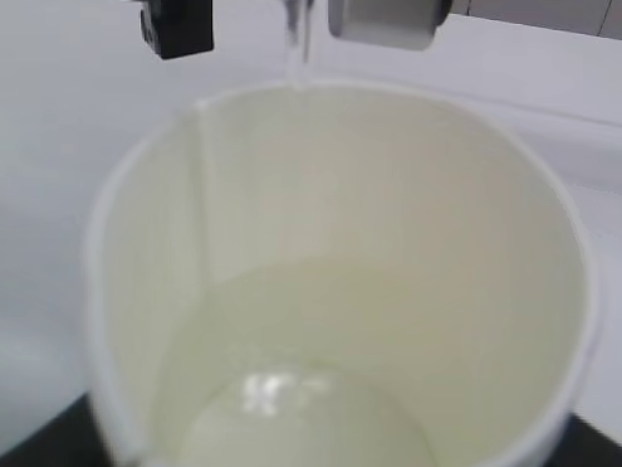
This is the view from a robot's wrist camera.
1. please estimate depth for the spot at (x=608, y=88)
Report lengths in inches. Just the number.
15.9
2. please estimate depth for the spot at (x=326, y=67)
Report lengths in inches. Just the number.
15.9
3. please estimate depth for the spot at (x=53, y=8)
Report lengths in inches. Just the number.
17.8
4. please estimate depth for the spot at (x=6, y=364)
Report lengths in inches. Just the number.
8.2
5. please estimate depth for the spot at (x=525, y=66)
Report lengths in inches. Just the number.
16.7
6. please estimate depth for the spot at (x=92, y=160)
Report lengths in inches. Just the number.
12.0
